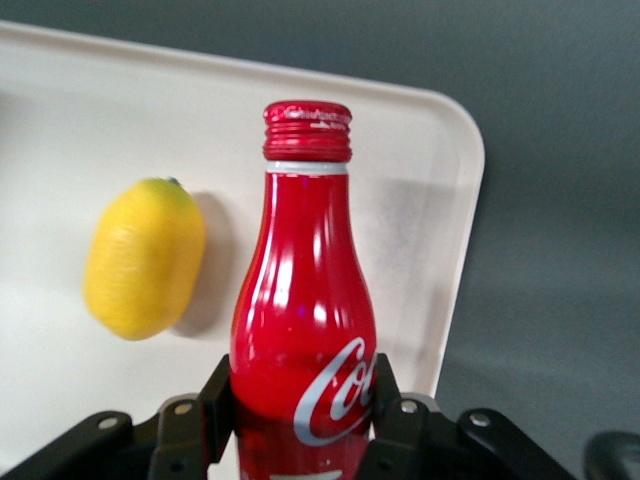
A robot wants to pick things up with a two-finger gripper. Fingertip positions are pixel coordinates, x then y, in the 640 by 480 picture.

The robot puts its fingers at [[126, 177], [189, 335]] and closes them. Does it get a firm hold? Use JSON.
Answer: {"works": true}

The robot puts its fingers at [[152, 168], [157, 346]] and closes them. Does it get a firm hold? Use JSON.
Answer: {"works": true}

